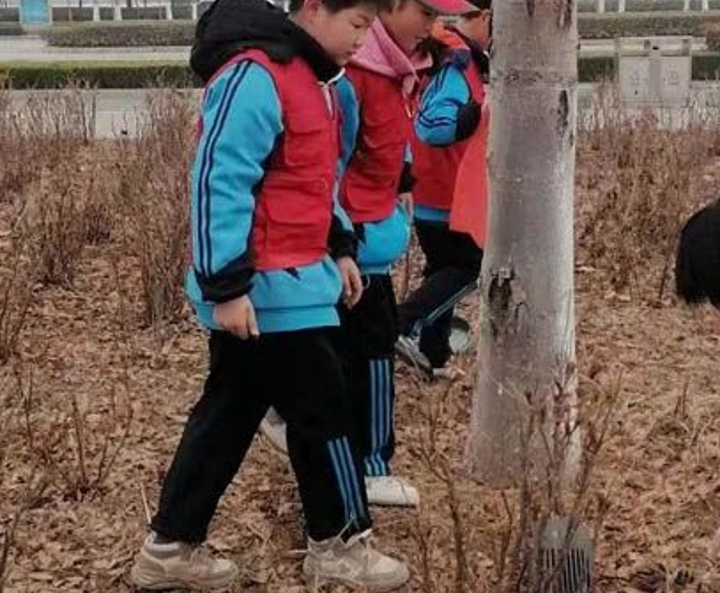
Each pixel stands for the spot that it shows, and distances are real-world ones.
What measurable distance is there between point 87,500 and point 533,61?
1.60m

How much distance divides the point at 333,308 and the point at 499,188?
2.21ft

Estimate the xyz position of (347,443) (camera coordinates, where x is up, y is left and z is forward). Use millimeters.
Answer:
(-311, 28, 2356)

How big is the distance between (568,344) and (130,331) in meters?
1.96

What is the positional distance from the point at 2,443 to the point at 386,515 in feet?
3.18

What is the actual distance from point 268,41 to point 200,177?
316 millimetres

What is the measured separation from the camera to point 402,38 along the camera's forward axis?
2.92m

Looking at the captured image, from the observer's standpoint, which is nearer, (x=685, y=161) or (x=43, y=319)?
(x=43, y=319)

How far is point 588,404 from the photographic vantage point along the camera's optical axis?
3.30 m

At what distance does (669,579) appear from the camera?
177 cm

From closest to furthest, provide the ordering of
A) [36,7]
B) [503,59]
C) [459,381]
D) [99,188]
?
1. [503,59]
2. [459,381]
3. [99,188]
4. [36,7]

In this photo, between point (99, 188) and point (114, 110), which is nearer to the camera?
point (99, 188)

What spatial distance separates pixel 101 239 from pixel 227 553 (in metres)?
3.16

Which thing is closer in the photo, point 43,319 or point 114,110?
point 43,319

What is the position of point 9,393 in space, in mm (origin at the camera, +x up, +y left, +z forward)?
(-265, 960, 2958)

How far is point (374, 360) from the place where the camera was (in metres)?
2.83

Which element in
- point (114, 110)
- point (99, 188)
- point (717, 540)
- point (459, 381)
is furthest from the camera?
point (114, 110)

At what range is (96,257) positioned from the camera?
5.24 meters

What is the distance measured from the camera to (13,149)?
22.2ft

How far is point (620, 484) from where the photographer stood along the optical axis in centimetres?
296

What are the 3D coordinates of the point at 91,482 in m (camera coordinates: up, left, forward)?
(-0.49, 0.71, 2.89)

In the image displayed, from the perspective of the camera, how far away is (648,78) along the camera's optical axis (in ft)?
41.9

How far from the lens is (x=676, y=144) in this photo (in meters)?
6.94
